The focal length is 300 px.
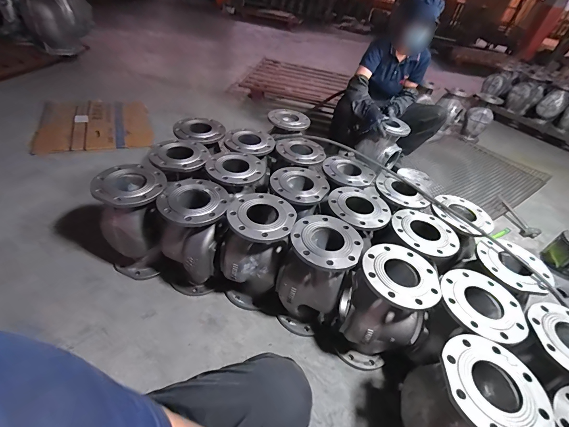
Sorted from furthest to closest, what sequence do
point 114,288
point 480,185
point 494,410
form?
point 480,185 > point 114,288 > point 494,410

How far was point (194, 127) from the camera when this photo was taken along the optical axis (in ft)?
4.203

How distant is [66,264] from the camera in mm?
1027

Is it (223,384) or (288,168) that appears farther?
(288,168)

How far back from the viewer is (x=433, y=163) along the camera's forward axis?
226.5 centimetres

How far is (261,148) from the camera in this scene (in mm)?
1233

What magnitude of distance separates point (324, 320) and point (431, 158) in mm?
1837

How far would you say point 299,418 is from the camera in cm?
42.9

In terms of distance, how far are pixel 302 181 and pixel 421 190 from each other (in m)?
0.481

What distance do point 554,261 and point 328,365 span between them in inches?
55.61

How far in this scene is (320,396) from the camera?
2.909ft

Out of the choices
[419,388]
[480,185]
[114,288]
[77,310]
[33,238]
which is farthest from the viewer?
[480,185]

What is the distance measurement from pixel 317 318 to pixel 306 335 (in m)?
0.072

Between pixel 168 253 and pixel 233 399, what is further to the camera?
pixel 168 253

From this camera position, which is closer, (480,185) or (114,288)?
(114,288)

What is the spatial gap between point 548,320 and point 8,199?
1973mm

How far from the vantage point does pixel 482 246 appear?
0.979 metres

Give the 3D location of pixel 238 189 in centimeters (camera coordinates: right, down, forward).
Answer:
(-16.9, -9.0, 109.9)

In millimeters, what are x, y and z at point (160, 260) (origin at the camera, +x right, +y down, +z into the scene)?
(-462, 174, 1110)

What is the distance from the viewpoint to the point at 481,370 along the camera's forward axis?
0.686 metres

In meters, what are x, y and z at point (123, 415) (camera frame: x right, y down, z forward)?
(-0.121, 0.152, 0.224)

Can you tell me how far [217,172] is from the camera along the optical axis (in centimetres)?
107.5

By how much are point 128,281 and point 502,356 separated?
1.132 m
